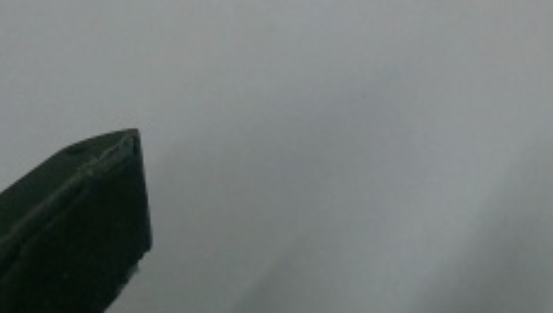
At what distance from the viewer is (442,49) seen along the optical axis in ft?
0.53

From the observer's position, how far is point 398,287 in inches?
4.92

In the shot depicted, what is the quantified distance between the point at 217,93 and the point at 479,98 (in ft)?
0.26

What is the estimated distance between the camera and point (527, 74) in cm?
15.6

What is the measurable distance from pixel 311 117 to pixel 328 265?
1.72 inches

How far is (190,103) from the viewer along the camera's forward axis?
0.16m

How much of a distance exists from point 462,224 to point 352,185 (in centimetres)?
3.0

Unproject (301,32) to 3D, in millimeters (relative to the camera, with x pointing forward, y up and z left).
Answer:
(169, 40, -9)

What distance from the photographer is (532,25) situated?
0.544ft

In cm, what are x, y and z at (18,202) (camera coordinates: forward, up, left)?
(7.3, -0.6, 3.2)

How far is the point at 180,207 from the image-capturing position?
140 mm

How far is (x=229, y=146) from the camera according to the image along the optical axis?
0.485 feet

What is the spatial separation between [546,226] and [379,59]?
0.07 meters

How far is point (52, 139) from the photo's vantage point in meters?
0.15

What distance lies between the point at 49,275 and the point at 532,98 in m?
0.14

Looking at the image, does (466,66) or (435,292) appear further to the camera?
(466,66)

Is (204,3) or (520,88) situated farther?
(204,3)

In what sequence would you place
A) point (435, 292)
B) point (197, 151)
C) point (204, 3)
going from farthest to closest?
point (204, 3) > point (197, 151) > point (435, 292)

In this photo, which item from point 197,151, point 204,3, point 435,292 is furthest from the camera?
point 204,3

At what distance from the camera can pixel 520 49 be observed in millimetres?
161

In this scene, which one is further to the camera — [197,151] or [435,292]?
[197,151]

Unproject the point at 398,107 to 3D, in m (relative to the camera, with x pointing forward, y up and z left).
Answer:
(0.151, 0.014, -0.036)

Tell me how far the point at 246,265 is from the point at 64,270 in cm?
6.1
